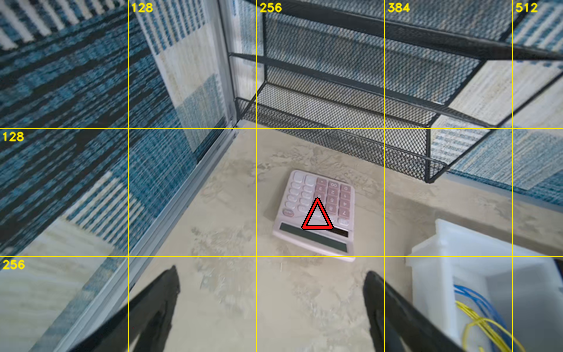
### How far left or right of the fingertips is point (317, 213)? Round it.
Something like 8 cm right.

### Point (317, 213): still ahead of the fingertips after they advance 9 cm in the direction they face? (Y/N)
Y

